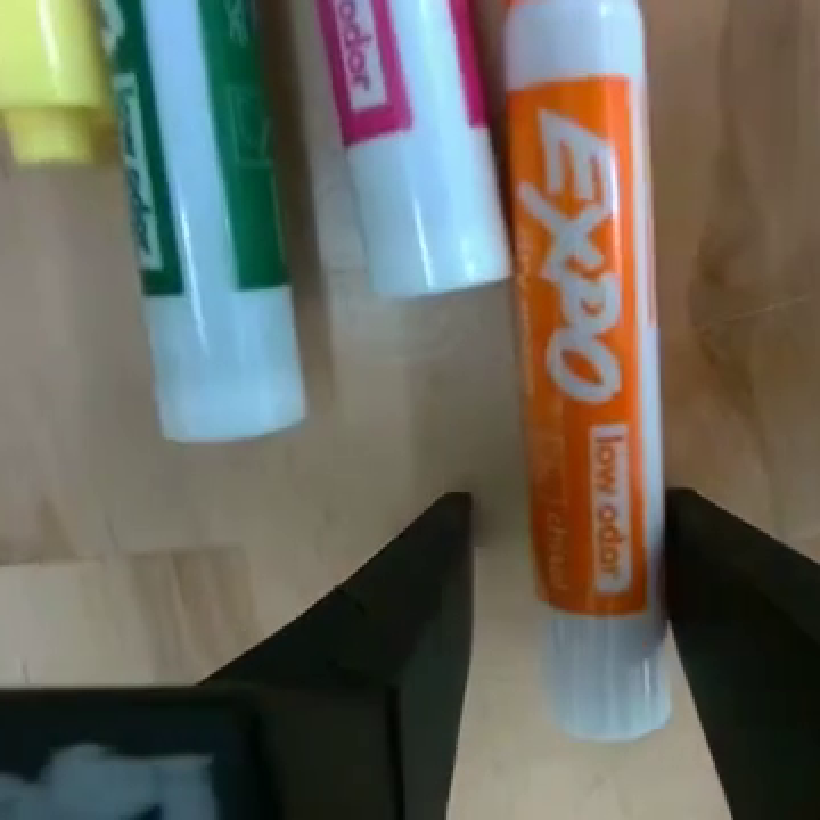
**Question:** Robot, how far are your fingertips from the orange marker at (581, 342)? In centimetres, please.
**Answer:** 3.5 centimetres

